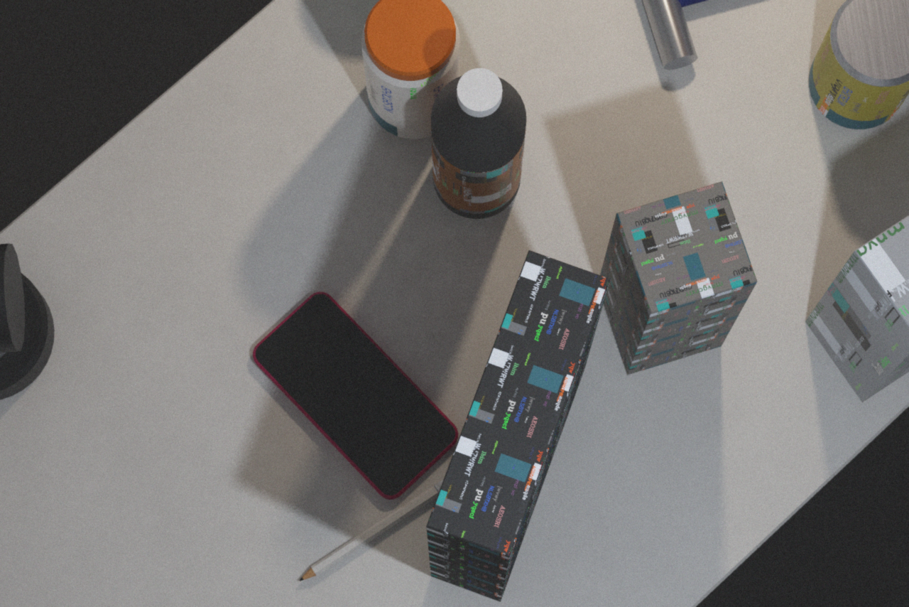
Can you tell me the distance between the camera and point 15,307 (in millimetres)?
1557

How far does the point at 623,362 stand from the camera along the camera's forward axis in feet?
5.431

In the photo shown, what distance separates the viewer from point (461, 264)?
1.679 metres

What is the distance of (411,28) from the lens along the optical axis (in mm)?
1566

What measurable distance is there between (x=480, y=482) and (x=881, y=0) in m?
0.502

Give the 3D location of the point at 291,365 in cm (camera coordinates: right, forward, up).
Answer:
(-11.9, 165.3, -4.6)

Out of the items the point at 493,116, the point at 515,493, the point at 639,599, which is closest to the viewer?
the point at 515,493

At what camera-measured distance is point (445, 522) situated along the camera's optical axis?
4.438 feet

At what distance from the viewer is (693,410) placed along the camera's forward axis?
65.10 inches

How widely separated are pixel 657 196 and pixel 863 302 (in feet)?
0.760

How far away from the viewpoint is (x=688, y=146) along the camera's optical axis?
5.575ft

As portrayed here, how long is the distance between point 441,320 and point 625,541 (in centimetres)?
21.1

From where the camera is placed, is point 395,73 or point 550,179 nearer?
point 395,73

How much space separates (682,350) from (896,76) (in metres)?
0.247

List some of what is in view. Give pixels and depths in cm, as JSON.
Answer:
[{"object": "jar", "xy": [408, 62], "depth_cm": 156.0}]

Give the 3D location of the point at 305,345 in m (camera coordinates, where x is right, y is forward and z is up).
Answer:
(-0.110, 1.656, -0.031)

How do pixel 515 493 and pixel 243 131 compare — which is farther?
pixel 243 131

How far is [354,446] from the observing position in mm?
1639
